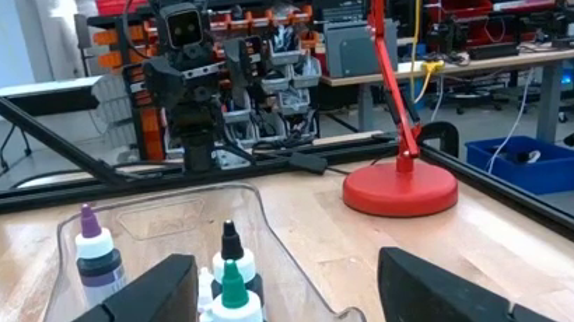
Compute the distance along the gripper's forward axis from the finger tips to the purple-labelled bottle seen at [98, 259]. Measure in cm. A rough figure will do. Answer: 18 centimeters
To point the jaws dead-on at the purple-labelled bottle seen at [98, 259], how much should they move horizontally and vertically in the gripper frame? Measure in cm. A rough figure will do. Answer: 11 centimeters left, then 10 centimeters down
